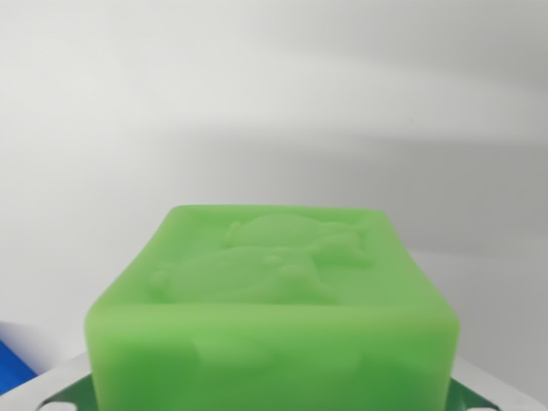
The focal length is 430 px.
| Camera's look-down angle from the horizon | 73° |
